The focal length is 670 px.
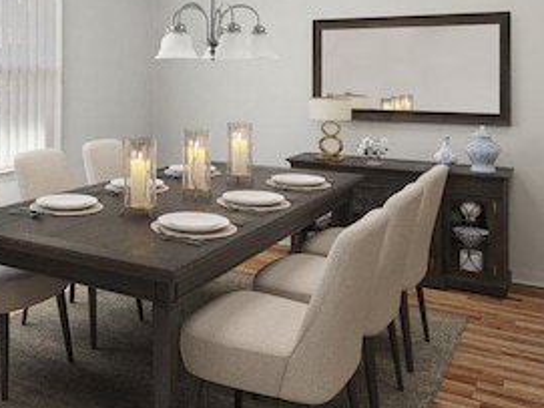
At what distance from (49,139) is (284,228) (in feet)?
8.52

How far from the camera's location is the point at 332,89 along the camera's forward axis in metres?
5.00

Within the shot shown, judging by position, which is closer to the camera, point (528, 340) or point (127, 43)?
point (528, 340)

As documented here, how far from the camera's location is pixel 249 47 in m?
3.12

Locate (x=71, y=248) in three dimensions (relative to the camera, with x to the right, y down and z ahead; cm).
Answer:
(-66, 14, 217)

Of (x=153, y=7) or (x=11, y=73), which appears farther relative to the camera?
(x=153, y=7)

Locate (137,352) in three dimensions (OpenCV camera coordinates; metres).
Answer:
(-0.67, 0.73, 3.32)

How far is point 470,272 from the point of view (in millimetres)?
4409

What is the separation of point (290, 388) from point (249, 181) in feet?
4.95

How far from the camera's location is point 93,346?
3.34 meters

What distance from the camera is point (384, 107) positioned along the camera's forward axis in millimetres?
4864

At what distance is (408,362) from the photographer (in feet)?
10.6

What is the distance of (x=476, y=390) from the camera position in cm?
308

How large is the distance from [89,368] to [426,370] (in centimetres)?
154

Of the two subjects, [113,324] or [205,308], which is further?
[113,324]

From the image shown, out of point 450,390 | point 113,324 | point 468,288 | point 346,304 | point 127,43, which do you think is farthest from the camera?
point 127,43

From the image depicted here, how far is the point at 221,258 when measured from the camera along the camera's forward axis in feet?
7.43

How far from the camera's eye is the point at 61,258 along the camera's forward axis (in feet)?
7.22

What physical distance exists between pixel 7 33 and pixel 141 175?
2.09m

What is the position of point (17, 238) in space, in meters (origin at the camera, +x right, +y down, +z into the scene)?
(-0.89, 0.12, 2.27)

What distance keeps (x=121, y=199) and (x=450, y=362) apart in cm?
172

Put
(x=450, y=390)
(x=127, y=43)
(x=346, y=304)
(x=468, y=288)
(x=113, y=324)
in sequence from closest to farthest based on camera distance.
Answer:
(x=346, y=304) → (x=450, y=390) → (x=113, y=324) → (x=468, y=288) → (x=127, y=43)

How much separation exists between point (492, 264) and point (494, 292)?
0.56 ft
